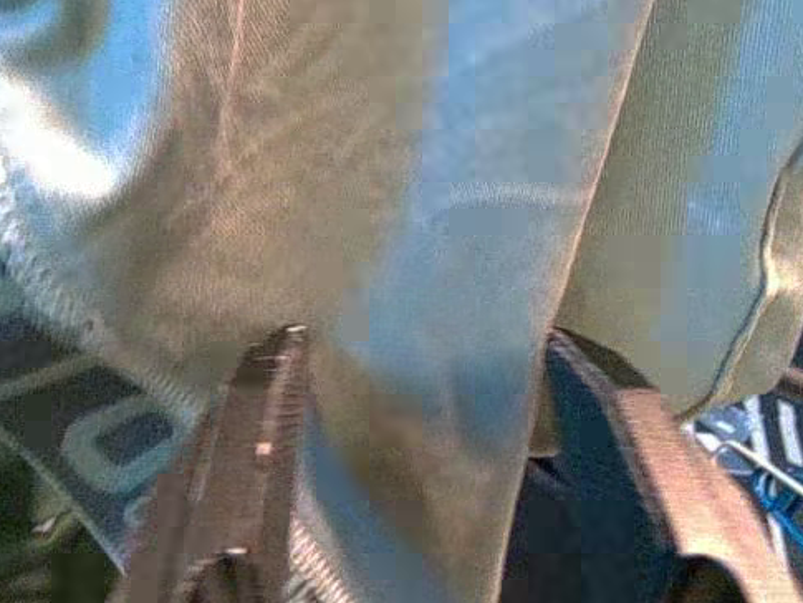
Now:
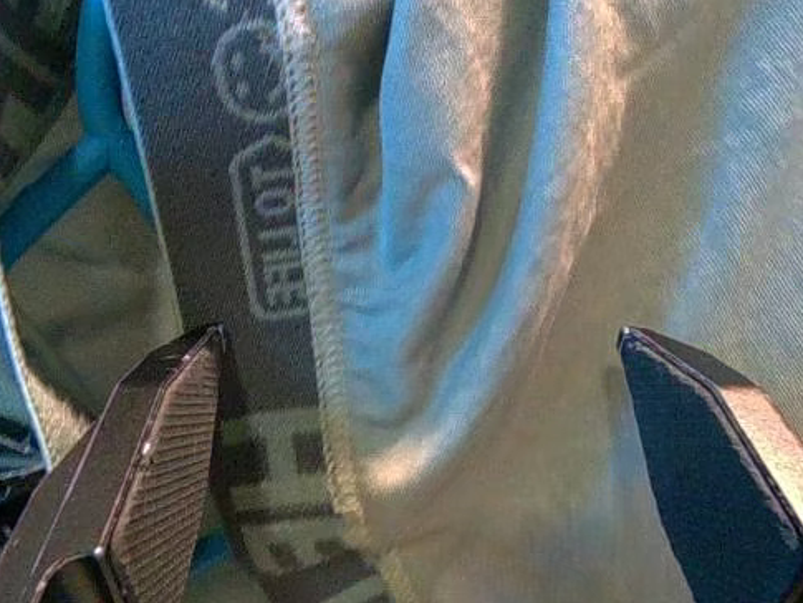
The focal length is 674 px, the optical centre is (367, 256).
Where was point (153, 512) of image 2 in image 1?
on the gripper
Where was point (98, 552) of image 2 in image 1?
on the gripper
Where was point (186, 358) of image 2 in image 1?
on the gripper
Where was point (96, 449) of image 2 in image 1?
on the gripper
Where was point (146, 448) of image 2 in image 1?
on the gripper
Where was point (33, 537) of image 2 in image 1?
on the gripper
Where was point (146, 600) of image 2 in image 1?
on the gripper
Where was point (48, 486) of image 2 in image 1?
on the gripper
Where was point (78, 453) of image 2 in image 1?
on the gripper
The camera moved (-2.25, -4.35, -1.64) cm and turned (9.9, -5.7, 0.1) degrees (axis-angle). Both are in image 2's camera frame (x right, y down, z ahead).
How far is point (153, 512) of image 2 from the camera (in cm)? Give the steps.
Match in image 1: it moves with the camera, so can't triangulate
Depth by eye ≈ 7.7 cm
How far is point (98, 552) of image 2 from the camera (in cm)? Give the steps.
Match in image 1: it moves with the camera, so can't triangulate
Depth by eye ≈ 6.7 cm
